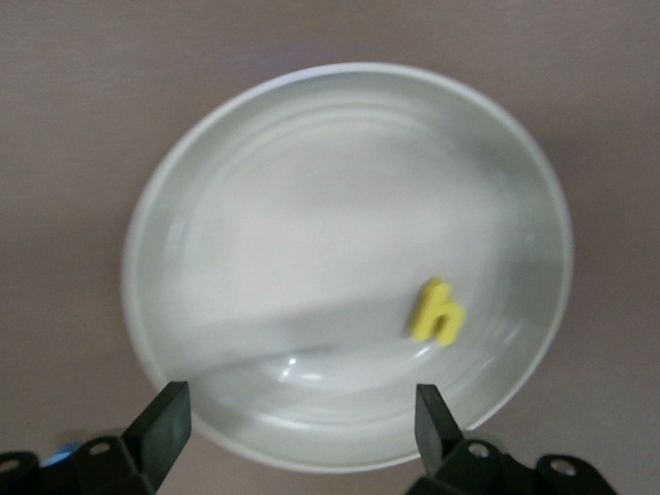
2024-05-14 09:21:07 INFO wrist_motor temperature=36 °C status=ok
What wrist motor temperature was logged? 36 °C
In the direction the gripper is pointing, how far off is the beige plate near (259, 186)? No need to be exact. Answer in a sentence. The axial distance from the jaws to the beige plate near (259, 186) is 24 mm.
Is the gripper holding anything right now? No, its fingers are apart with nothing held between them.
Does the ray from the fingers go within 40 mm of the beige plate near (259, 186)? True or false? false
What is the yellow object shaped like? It is shaped like a lowercase letter h.
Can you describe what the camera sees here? A pale, round dish sits on a plain brownish surface, with a small yellow letter-shaped piece inside it. Two dark gripper fingers reach in from the bottom of the view, and there is a bit of blue near the lower left. The picture is slightly blurry.
